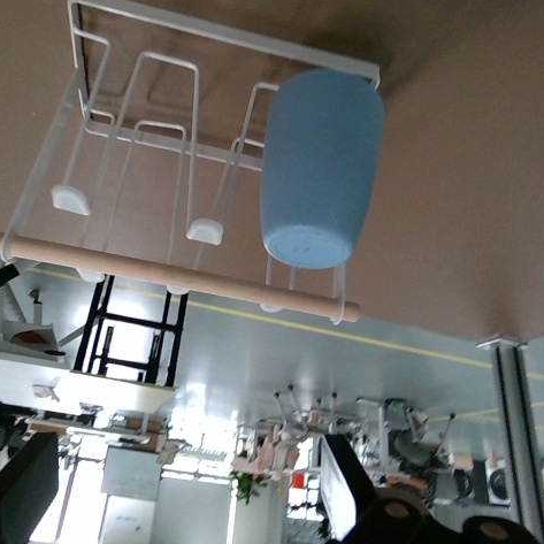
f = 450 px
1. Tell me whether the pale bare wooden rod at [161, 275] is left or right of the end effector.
Left, judging by the image.
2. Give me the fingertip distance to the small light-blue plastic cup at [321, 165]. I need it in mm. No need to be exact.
It measures 165mm.
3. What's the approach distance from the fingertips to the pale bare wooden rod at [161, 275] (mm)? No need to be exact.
131mm more.
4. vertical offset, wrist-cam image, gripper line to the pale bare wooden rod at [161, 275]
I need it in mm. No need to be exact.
A correction of 49mm up.
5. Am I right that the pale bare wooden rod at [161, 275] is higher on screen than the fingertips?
Yes.
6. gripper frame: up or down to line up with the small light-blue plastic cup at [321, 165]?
The gripper should go up.
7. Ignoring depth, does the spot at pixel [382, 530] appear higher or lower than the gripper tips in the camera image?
The spot at pixel [382, 530] is lower in the camera image.
